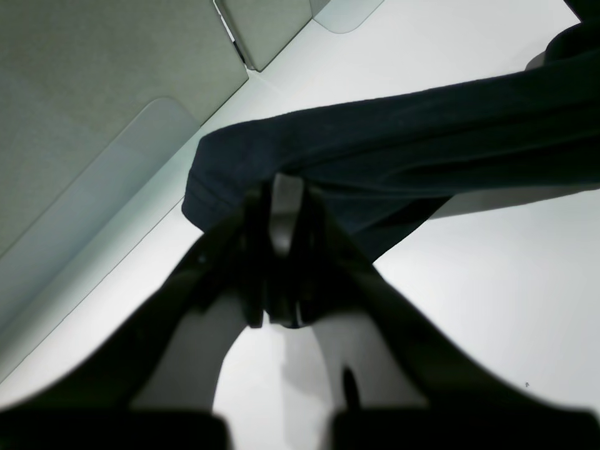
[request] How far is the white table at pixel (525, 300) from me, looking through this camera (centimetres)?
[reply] Roughly 35.9cm from the viewpoint.
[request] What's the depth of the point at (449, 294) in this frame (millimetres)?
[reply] Around 375mm.
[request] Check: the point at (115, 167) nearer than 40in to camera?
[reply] Yes
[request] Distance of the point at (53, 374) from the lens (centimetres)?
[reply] It's about 47.4cm away.
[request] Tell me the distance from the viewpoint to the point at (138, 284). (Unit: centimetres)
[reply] 46.0cm from the camera.
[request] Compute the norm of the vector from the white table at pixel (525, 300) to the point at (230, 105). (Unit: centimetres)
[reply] About 42.7cm.
